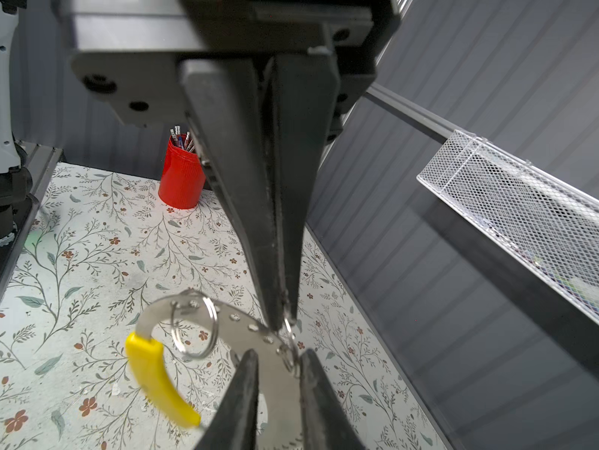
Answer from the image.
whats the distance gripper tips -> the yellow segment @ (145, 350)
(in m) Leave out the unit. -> 0.064
